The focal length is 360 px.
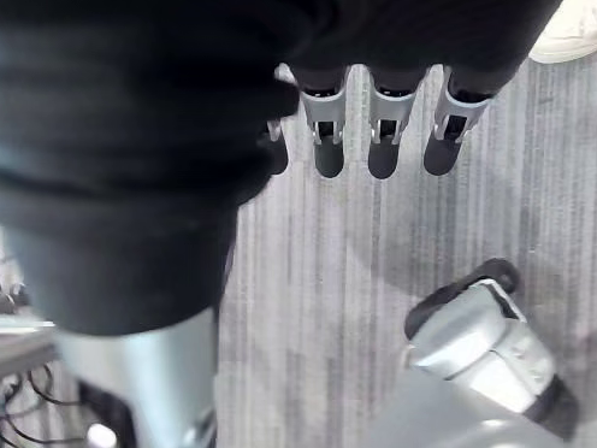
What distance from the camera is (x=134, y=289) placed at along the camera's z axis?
0.062m

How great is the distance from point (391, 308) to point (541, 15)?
556mm

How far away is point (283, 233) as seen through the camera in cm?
63.6

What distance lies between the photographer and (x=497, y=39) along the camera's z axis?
0.244 ft

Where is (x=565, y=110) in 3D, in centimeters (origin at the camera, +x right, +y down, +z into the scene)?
(38.5, -16.5, 51.0)

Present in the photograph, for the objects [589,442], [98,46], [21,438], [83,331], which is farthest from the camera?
[21,438]

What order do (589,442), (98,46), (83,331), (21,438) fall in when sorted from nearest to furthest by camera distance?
(98,46)
(83,331)
(589,442)
(21,438)

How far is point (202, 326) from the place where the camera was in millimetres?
72

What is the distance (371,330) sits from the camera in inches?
23.44

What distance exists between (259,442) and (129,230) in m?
0.711

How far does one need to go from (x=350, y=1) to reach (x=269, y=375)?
0.661m

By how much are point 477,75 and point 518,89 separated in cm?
54.2

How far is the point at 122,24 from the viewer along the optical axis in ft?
0.145

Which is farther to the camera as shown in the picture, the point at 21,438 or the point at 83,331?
the point at 21,438

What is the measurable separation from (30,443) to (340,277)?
74.2 centimetres

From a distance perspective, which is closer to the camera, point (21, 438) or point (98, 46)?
point (98, 46)

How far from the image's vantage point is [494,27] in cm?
7.1

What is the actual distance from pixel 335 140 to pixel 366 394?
0.542 meters

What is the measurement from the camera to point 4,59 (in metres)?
0.044

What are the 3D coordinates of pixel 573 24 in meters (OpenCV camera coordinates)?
(0.382, -0.277, 0.493)

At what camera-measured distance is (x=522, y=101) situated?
0.525 metres

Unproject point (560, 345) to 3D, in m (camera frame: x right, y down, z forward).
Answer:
(0.395, 0.182, 0.518)

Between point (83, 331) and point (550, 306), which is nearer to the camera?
point (83, 331)
